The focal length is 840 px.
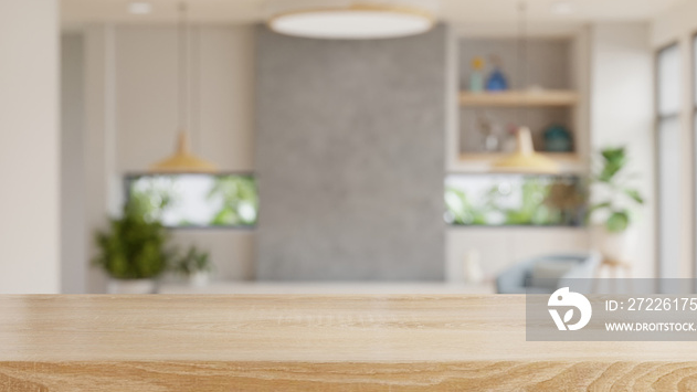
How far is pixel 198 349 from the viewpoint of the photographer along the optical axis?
2.73 feet

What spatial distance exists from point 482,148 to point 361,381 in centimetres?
722

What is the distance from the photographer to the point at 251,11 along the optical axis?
6.91m

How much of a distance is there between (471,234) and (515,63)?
1.71 m

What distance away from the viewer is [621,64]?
737cm

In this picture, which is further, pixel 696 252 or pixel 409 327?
pixel 696 252

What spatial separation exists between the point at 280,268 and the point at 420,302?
6.35m

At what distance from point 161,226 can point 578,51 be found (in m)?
4.09

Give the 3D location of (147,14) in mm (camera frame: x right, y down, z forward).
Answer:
(-1707, -1538, 7092)

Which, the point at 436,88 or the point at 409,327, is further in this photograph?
the point at 436,88

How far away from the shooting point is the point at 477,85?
24.9ft

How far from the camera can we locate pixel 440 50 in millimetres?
7356

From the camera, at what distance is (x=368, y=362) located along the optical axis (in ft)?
2.56

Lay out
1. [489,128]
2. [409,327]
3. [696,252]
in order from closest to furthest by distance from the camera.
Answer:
[409,327] → [696,252] → [489,128]

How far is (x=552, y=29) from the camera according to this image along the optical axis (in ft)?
24.8

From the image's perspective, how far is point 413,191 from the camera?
741cm

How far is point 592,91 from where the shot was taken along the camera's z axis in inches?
290

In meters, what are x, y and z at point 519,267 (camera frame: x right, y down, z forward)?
(1.33, 0.56, 6.48)

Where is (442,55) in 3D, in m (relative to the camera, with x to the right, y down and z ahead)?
(0.83, -1.24, 7.35)

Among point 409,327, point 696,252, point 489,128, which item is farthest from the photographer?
point 489,128

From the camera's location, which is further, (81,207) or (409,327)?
(81,207)

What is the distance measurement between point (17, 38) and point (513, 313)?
4.76 meters

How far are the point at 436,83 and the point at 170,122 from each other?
2.42 m
